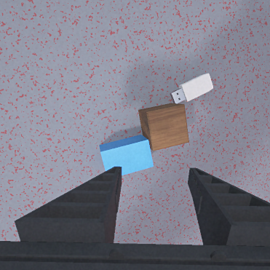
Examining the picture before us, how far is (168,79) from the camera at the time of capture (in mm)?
212

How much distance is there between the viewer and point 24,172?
0.654ft

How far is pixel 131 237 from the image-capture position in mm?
234

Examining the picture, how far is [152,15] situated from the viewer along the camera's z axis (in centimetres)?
19.9

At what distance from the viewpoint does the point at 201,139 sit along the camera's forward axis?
0.758 ft

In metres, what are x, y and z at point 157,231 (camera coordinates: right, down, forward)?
(0.027, 0.112, 0.240)

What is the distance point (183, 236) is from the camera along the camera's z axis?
0.248 m

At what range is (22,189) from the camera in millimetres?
202

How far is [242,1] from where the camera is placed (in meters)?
0.214

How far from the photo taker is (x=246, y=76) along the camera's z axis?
0.229 metres

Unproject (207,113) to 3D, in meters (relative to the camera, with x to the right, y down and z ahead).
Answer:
(0.078, -0.023, 0.227)

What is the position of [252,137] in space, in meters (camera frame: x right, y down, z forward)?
(0.138, 0.003, 0.244)

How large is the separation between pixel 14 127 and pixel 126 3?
0.147m
